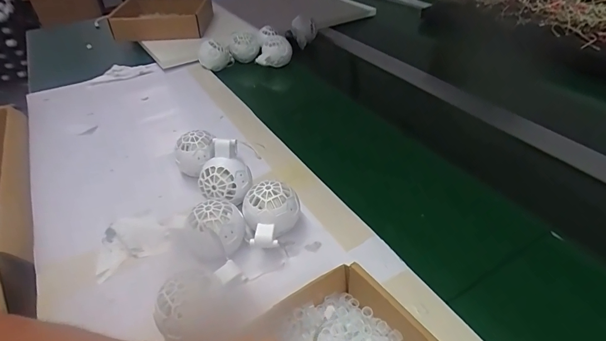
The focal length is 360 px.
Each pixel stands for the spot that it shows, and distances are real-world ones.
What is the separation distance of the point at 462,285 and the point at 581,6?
0.674 metres

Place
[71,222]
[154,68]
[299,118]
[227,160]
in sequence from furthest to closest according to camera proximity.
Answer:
[299,118]
[154,68]
[71,222]
[227,160]

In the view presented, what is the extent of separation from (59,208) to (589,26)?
1.114 meters

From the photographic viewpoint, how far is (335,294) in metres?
0.311

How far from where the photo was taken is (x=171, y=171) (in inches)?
24.08

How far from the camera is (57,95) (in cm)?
71.2

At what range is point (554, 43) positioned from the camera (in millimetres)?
748

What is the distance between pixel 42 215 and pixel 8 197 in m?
0.115

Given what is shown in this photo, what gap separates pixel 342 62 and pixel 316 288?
0.771 metres

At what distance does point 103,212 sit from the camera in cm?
69.1

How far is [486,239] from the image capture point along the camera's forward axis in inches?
28.72

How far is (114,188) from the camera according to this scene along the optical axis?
66.2 centimetres

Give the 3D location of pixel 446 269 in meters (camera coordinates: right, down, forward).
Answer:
(0.292, 0.202, 0.744)

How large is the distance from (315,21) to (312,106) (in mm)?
268

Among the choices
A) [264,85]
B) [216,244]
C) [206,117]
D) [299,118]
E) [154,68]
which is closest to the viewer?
[216,244]

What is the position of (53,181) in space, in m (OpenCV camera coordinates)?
(-0.454, 0.021, 0.663)

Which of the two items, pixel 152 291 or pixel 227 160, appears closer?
pixel 152 291

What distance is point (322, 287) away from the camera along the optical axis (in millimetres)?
304

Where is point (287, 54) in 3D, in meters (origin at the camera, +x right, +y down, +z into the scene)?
(-0.032, -0.242, 0.765)

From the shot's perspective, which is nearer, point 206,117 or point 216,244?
point 216,244

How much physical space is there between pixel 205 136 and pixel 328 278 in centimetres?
27.1

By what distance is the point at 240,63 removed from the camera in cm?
77.8
